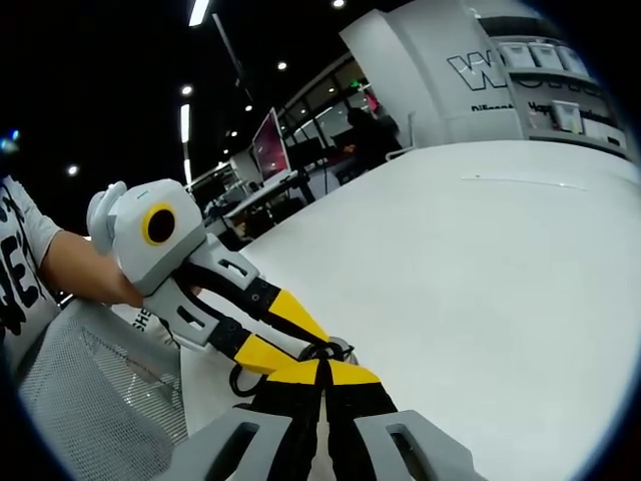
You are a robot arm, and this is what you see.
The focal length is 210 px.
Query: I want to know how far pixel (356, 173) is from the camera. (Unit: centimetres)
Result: 192.5 cm
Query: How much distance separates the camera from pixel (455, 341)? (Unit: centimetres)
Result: 11.5 cm
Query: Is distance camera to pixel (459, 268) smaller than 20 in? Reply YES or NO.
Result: YES
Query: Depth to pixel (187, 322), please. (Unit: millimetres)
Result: 115 mm
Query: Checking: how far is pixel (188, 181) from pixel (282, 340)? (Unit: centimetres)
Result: 506.6 cm
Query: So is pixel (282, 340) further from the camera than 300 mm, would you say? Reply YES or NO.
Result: NO
